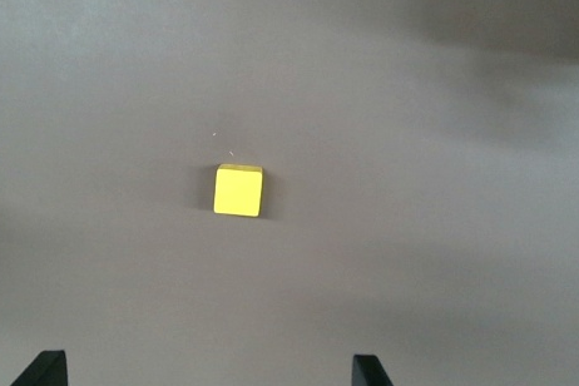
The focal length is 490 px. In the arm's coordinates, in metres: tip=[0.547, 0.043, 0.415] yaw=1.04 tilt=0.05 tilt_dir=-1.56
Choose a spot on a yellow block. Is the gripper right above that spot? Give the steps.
Yellow block: at (238, 182)
Where the gripper would land: (248, 196)
Offset right in the picture ≈ -0.011 m
Offset up in the picture ≈ 0.015 m
Picture right, in the arm's axes = (cos(yaw), sin(yaw)) = (cos(1.04), sin(1.04)) = (0.506, 0.862)
Picture up, in the arm's axes = (-sin(yaw), cos(yaw)) = (-0.862, 0.506)
Move = offset right × picture right + offset up × picture up = -0.011 × (0.506, 0.862) + 0.015 × (-0.862, 0.506) = (-0.018, -0.002) m
Goal = tip + move = (0.547, 0.043) + (-0.018, -0.002) = (0.529, 0.041) m
Distance to move = √((-0.018)² + (-0.002)²) = 0.018 m
Lined up (within 0.02 m)? 0.018 < 0.02, so yes
